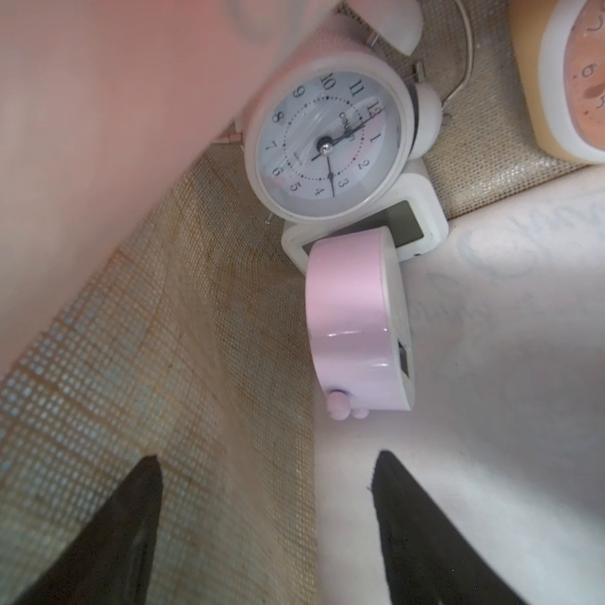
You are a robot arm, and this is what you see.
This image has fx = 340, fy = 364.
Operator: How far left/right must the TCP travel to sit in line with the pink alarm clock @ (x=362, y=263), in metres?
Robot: 0.043 metres right
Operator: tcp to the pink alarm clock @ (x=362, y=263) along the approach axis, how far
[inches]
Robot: 3.2 inches
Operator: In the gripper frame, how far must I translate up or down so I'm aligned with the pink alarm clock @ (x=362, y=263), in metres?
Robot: 0.032 metres up
